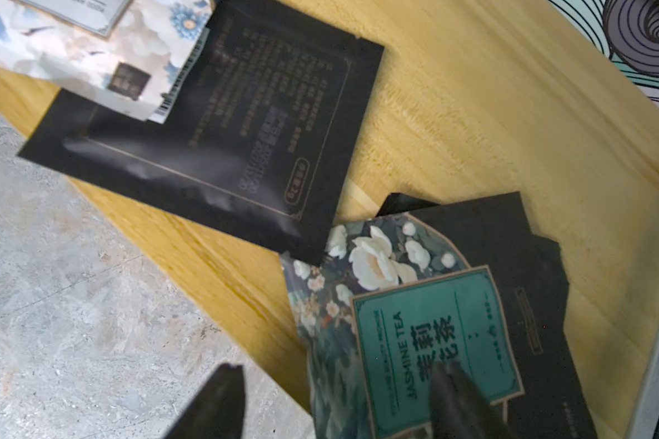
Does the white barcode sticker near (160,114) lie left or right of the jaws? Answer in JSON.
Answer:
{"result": "left"}
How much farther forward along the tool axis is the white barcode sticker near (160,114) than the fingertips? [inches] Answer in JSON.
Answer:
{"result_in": 1.9}
